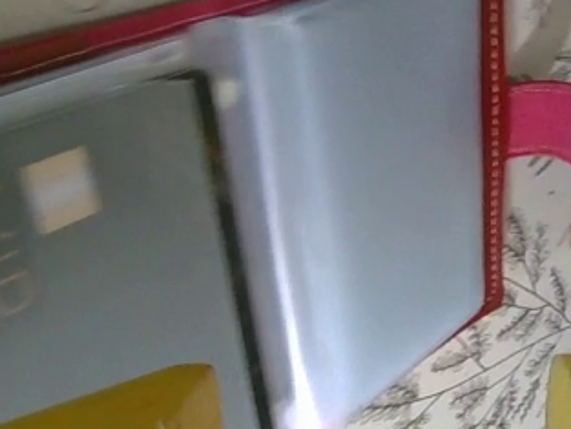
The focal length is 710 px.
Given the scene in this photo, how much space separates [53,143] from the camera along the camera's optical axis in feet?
0.341

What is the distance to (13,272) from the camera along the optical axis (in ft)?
0.349

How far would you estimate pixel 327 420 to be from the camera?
162 millimetres

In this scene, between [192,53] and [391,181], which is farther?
[391,181]

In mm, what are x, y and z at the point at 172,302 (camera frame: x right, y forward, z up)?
(-19, 126, -14)

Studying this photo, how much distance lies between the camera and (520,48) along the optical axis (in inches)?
7.17

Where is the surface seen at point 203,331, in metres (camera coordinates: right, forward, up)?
(-0.014, 0.132, -0.020)

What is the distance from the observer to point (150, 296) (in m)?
0.123

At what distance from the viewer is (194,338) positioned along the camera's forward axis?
0.131m

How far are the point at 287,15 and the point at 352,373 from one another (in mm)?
82

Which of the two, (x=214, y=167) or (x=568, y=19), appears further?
(x=568, y=19)

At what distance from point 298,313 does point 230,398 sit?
0.068 feet

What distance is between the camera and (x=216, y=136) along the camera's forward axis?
0.121m

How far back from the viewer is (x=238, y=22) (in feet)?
0.391

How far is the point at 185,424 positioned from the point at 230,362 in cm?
5.5

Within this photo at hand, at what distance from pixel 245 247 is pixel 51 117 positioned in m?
0.044

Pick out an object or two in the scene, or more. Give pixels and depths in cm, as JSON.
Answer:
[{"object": "dark credit card", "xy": [0, 280], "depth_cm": 10.6}]

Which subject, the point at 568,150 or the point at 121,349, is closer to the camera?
the point at 121,349
